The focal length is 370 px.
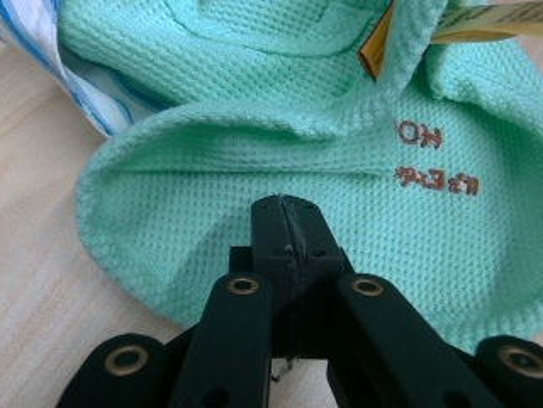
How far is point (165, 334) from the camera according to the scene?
88 millimetres

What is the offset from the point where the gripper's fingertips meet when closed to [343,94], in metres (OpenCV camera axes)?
(0.019, -0.041, 0.000)

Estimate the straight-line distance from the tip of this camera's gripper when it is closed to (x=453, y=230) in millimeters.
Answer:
58

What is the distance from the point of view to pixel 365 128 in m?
0.097

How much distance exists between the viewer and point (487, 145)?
135 mm

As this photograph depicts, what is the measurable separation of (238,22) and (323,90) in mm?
40

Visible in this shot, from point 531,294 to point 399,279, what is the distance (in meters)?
0.045

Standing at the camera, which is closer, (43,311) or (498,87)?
(43,311)

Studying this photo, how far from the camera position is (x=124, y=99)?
9.3 cm

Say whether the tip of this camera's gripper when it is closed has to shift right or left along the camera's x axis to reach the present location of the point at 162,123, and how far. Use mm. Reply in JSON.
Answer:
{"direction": "left", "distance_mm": 27}

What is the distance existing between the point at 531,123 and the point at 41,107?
16.2 centimetres

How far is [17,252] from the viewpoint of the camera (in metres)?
0.103

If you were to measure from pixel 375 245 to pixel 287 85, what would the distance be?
5.4cm

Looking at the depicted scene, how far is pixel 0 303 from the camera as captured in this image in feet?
0.320

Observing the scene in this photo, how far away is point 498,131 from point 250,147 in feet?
0.310

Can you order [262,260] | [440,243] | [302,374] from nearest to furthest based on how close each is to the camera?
[262,260]
[302,374]
[440,243]

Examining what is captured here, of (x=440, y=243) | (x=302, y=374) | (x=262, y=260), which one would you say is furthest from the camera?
(x=440, y=243)

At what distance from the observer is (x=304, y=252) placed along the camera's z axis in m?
0.077

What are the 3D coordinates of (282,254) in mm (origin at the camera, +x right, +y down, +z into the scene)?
(2, 10, 76)

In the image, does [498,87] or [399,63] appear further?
[498,87]

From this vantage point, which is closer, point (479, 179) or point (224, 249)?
point (224, 249)

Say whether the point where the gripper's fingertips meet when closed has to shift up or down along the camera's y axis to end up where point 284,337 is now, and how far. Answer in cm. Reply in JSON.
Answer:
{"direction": "down", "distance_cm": 2.0}

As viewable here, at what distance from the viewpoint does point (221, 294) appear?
6.7cm

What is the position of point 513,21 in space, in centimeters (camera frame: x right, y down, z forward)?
(4.6, -3.5, 7.2)

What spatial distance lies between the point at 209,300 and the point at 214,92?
0.197 feet

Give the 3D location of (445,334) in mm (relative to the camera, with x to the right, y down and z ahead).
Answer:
(43, 32, 94)

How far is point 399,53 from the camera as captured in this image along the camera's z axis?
0.092 meters
